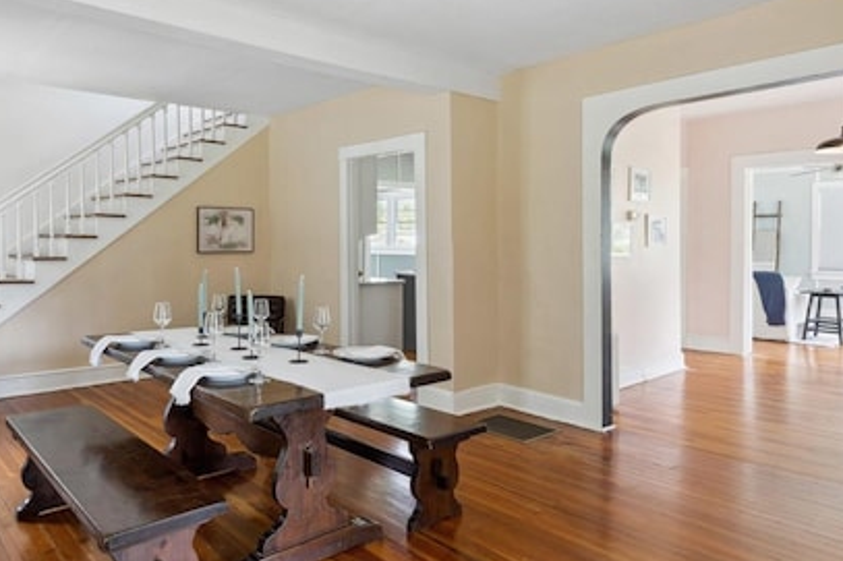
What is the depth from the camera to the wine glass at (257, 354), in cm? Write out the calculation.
Edge pixels: (260, 318), (254, 385)
Real size across the line of sight ≈ 33.6 cm
Apparent size = √((260 - 254)² + (385 - 318)²) = 67 px
Focal length ≈ 620 px
Distance from the camera = focal length · real size / apparent size = 620 · 33.6 / 67 = 310.9 cm
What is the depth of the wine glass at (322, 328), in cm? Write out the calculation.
Edge pixels: (322, 305), (322, 347)
Real size across the line of sight ≈ 19.7 cm
Apparent size = 347 - 305 = 42 px
Distance from the camera = focal length · real size / apparent size = 620 · 19.7 / 42 = 290.8 cm
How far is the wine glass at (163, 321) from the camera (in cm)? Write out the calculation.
Edge pixels: (162, 300), (162, 343)
Real size across the line of sight ≈ 21.9 cm
Apparent size = 343 - 300 = 43 px
Distance from the camera = focal length · real size / apparent size = 620 · 21.9 / 43 = 315.8 cm
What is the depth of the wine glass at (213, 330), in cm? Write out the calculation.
Edge pixels: (214, 308), (214, 360)
Real size across the line of sight ≈ 27.9 cm
Apparent size = 360 - 308 = 52 px
Distance from the camera = focal length · real size / apparent size = 620 · 27.9 / 52 = 332.7 cm
